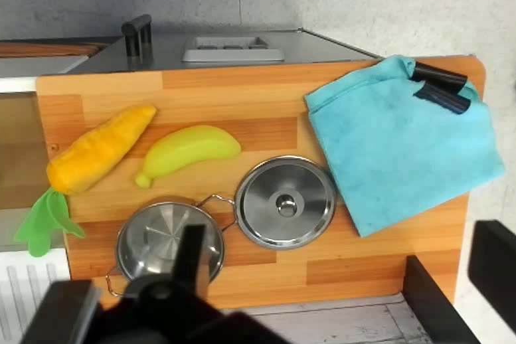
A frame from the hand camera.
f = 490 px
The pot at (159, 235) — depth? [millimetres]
about 464 millimetres

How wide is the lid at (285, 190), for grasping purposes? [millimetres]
about 97 millimetres

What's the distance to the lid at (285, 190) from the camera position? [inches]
about 18.1 inches

